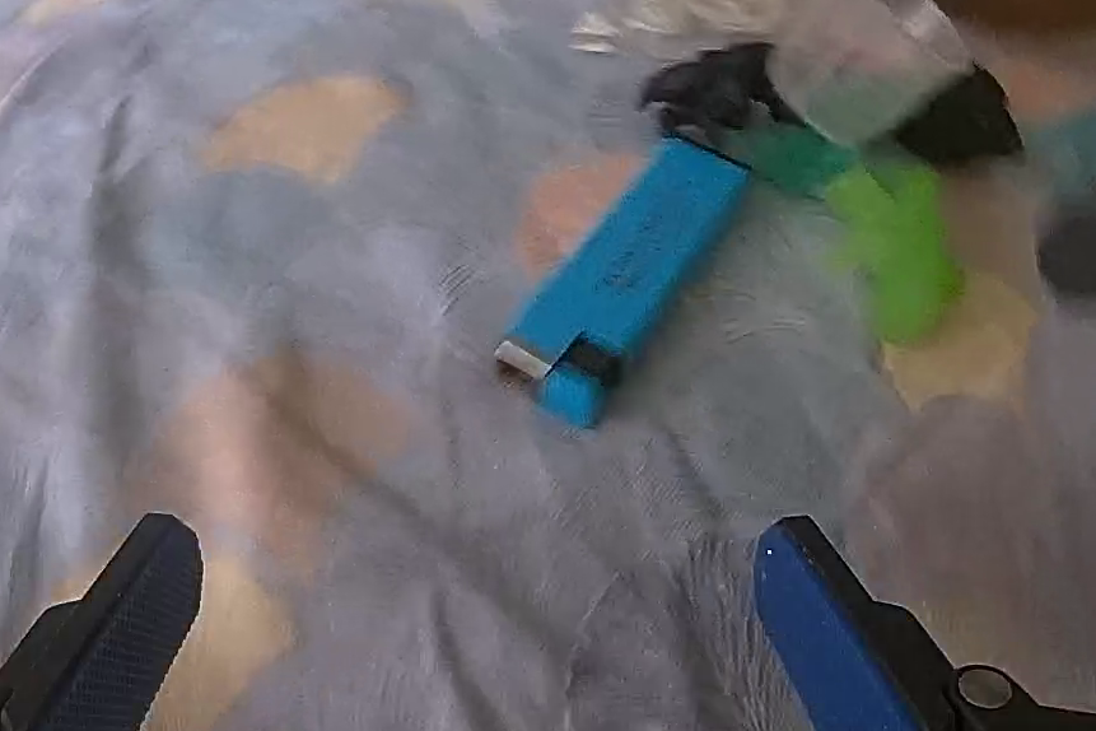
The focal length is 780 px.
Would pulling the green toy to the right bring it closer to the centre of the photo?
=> no
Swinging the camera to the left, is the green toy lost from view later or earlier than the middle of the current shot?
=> earlier
